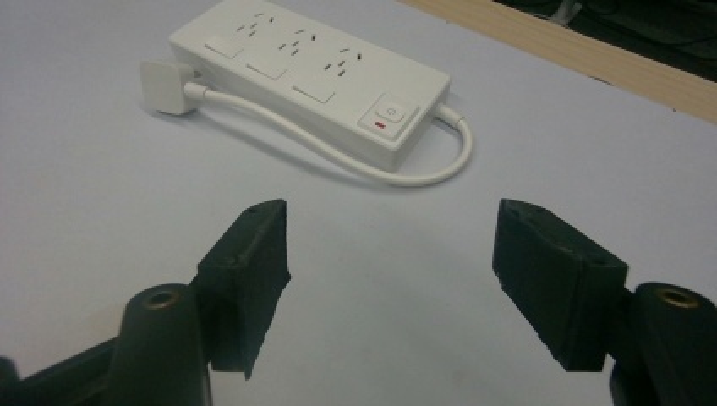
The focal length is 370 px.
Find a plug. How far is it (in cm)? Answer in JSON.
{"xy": [164, 75], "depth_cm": 25.8}
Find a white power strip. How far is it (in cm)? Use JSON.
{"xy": [352, 90], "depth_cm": 26.0}
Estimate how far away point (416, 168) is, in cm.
25.4
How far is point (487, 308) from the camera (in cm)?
20.4
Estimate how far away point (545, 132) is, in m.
0.272
